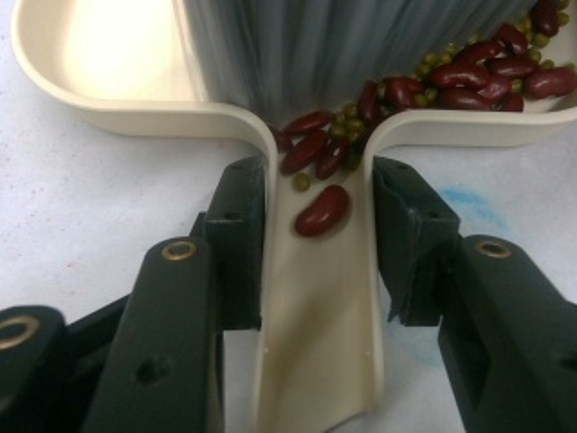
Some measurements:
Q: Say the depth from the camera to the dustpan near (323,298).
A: Approximately 97mm
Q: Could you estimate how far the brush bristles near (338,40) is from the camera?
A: Approximately 99mm
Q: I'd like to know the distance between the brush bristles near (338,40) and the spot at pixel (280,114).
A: Approximately 24mm
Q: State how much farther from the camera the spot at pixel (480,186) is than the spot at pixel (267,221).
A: Approximately 20mm
